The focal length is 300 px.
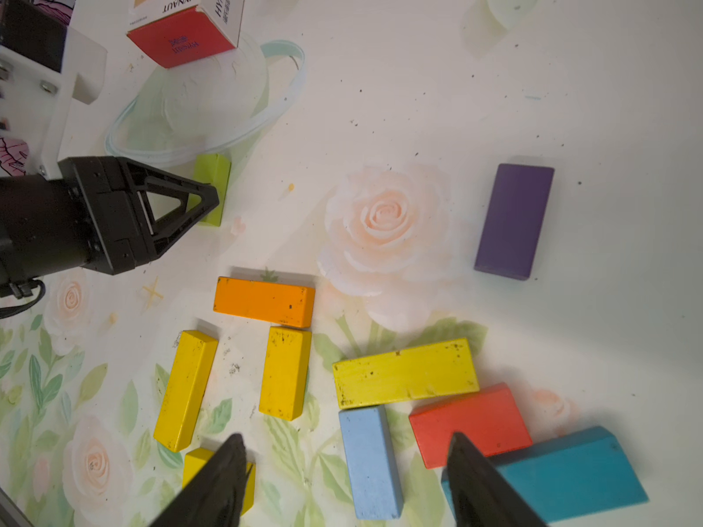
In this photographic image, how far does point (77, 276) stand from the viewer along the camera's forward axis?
344 mm

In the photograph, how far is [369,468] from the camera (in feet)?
0.601

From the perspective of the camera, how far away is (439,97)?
21.6 centimetres

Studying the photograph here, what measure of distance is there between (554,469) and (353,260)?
0.529ft

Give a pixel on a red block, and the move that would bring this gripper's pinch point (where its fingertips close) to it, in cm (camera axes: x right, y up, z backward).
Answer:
(470, 424), offset (6.9, -3.2, -7.3)

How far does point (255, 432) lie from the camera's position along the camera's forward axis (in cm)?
23.2

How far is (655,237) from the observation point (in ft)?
0.531

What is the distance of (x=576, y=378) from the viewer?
16.5 cm

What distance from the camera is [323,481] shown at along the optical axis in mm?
208

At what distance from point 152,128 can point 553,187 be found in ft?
1.268

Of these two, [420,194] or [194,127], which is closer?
[420,194]

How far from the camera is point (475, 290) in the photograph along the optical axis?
190 mm

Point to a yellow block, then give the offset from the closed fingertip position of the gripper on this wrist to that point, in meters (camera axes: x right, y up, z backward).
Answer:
(403, 371), offset (0.034, -0.010, -0.091)

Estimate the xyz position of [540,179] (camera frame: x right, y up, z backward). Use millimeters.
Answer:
(109, 45, -174)

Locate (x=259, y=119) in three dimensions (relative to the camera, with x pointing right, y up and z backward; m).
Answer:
(-0.084, 0.123, -0.274)

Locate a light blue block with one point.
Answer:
(370,460)

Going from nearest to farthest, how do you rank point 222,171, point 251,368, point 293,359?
point 293,359 → point 251,368 → point 222,171

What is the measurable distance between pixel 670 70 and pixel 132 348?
456mm

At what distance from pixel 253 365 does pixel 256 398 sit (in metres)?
0.025

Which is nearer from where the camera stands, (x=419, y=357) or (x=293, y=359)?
(x=419, y=357)
